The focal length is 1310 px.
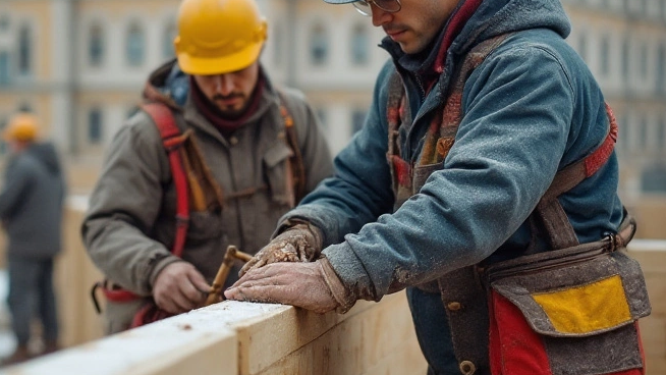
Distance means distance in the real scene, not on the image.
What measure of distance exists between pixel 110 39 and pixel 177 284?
187 ft

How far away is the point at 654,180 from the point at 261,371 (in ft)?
207

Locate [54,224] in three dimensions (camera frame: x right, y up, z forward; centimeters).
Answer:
(-252, -34, 1169)

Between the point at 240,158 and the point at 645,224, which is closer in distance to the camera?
the point at 240,158

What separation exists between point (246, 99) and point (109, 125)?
56207 mm

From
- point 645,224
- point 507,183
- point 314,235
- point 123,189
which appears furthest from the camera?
point 645,224

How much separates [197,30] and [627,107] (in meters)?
66.3

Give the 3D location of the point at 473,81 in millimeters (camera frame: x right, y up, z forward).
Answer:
(351, 268, 3323)

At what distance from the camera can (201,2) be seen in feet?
16.3

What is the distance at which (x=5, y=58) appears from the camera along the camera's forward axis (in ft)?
197

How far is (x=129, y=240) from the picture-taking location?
15.4 feet

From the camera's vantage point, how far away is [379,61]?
59472 mm

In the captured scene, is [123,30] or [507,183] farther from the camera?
[123,30]

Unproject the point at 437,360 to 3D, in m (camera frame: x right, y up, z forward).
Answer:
(0.28, -0.47, 3.63)

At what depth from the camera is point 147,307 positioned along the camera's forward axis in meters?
4.86

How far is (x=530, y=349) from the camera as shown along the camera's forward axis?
3.27m

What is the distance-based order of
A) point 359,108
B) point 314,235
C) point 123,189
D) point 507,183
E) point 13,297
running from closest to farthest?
point 507,183, point 314,235, point 123,189, point 13,297, point 359,108

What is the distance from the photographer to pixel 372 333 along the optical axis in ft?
14.3

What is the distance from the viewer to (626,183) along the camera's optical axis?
43.4 meters

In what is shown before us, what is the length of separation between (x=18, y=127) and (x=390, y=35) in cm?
945

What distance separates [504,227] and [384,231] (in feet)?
0.91

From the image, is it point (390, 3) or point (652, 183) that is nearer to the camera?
point (390, 3)

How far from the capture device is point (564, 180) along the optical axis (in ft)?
11.1
